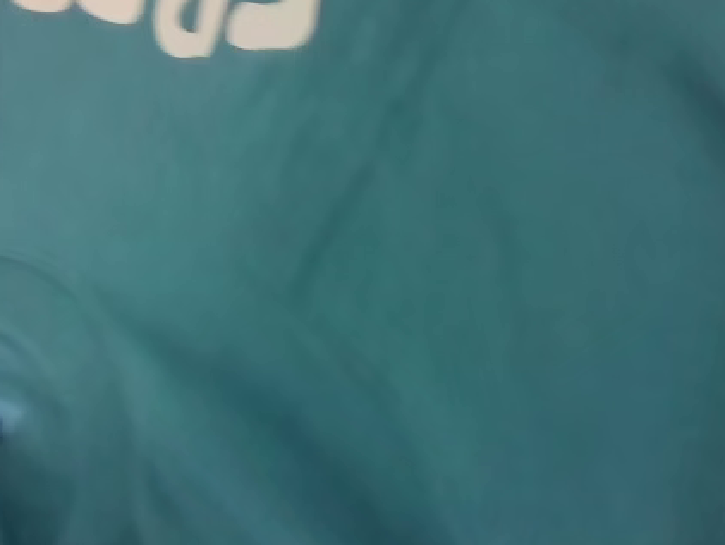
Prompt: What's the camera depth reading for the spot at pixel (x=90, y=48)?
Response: 33.6 centimetres

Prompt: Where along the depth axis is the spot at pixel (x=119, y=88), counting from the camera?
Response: 32.5 centimetres

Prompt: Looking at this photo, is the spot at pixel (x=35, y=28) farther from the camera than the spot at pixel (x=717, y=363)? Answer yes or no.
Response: Yes

